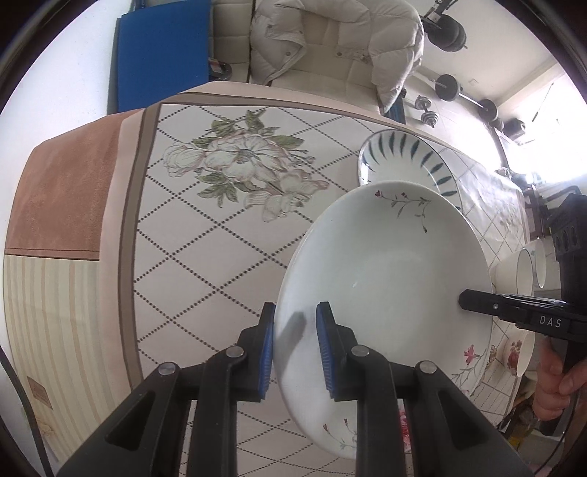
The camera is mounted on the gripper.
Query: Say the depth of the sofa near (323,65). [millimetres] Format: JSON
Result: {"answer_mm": 590}
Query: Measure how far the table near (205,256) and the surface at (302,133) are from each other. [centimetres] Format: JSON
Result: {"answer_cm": 18.5}
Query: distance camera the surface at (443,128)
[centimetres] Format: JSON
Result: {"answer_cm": 130.9}
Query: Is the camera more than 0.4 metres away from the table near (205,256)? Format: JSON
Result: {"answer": false}
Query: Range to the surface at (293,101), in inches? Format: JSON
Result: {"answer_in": 10.3}
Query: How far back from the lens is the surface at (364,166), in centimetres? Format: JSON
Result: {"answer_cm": 24.6}
